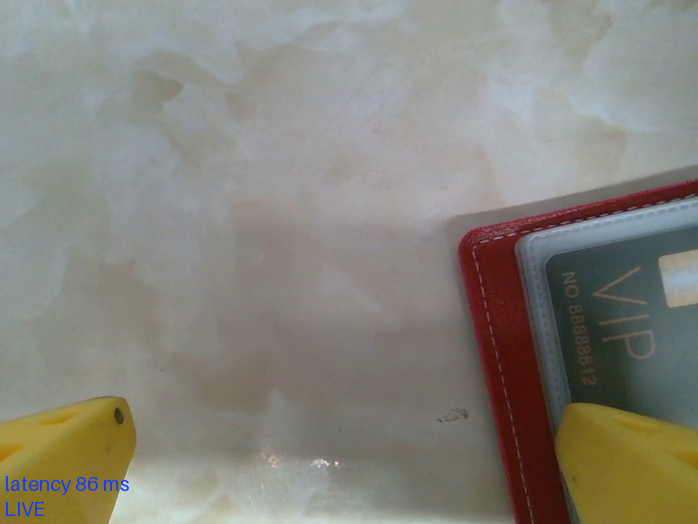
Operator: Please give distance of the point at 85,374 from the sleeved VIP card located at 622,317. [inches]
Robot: 5.2 in
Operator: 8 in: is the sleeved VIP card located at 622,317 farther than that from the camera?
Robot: no
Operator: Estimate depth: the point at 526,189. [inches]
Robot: 3.9 in
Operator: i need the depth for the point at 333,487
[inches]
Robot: 4.2 in
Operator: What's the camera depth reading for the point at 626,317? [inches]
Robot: 3.6 in
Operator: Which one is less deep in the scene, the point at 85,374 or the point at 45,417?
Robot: the point at 45,417
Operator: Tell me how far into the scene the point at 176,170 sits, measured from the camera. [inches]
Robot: 4.3 in
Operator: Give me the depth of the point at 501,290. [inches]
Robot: 3.8 in
